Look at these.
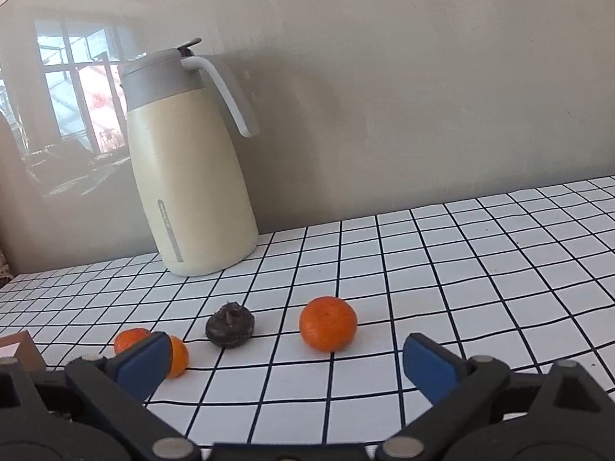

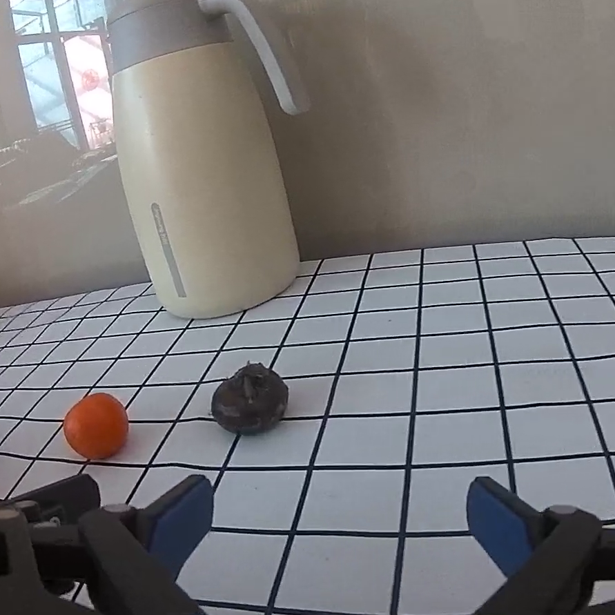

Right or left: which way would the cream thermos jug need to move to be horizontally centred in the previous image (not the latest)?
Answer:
right
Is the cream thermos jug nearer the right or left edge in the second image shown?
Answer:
left
